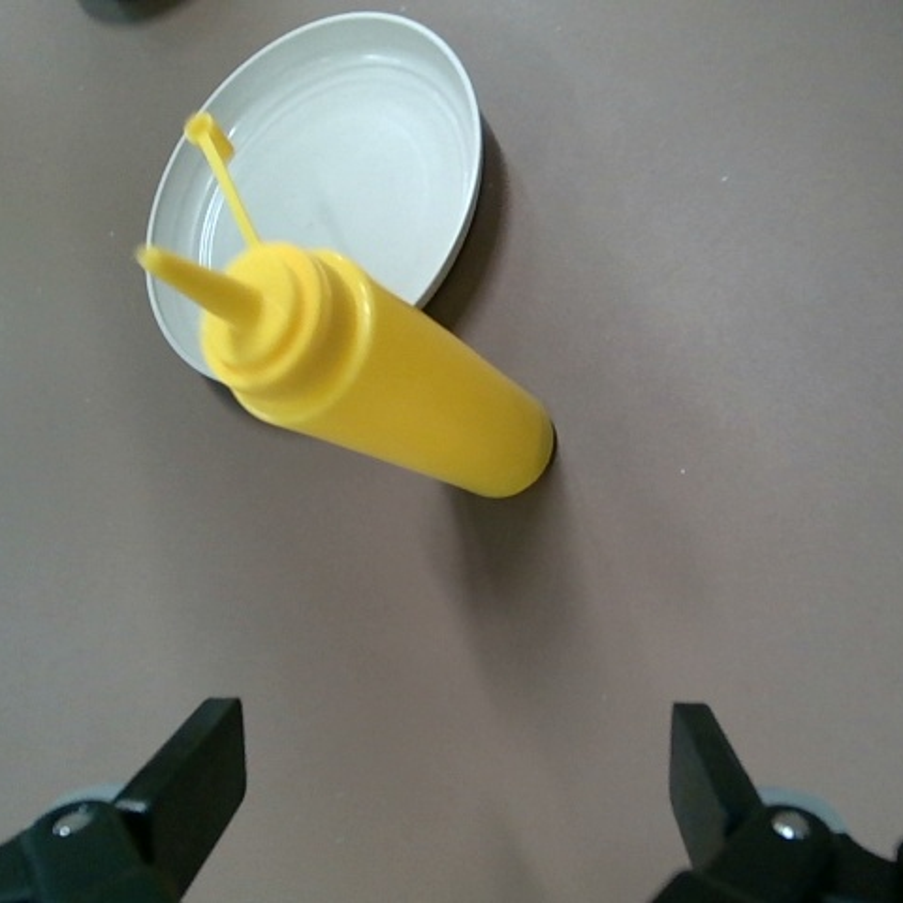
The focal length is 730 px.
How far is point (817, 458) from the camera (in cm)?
26.2
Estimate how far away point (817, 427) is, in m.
0.264
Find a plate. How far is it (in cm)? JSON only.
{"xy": [347, 117], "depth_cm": 37.8}
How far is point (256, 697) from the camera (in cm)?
33.1
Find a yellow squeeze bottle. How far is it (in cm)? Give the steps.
Position in the image: (330, 358)
Edge pixels: (260, 418), (376, 284)
Apparent size = √((376 − 260)² + (418 − 284)²) = 177 px
Physical size ≈ 4.5 cm
Distance = focal length × physical size ÷ apparent size = 730 × 4.5 ÷ 177 = 18.6 cm
